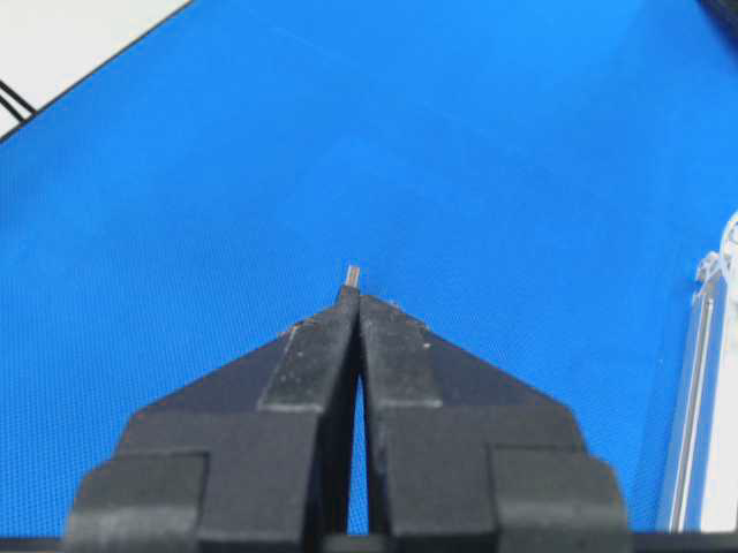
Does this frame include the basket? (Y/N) N
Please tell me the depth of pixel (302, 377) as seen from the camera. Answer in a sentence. From the viewpoint of this photo, pixel (302, 377) is 9.9 centimeters away.
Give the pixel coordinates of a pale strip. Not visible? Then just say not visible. (697, 395)
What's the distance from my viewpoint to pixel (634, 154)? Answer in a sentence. The camera sees pixel (634, 154) at a depth of 39.2 centimeters.
